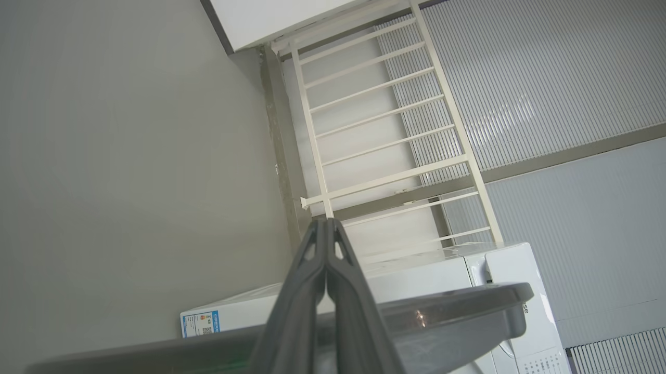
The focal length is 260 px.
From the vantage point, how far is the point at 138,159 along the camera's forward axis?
637 millimetres

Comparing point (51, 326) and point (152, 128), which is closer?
point (51, 326)

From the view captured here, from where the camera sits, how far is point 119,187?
57.4cm

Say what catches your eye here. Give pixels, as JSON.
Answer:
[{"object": "white rack", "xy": [374, 129]}]

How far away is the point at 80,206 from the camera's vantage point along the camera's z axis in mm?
488

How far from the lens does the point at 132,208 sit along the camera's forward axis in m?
0.589

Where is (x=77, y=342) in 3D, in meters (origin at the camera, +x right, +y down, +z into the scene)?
(-0.441, 0.282, 0.419)

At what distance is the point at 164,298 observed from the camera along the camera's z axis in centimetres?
60.4

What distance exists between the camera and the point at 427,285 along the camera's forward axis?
47.7cm

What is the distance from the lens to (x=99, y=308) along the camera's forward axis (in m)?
0.469

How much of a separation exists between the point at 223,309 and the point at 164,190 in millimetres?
356

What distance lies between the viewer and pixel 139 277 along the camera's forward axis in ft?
1.841

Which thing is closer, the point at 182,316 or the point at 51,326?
the point at 51,326

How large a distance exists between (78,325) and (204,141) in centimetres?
61.0

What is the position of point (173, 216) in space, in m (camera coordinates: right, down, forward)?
(-0.430, 0.096, 0.692)

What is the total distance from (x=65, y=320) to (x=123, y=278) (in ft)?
0.398

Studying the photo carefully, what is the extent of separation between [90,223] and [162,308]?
253 mm
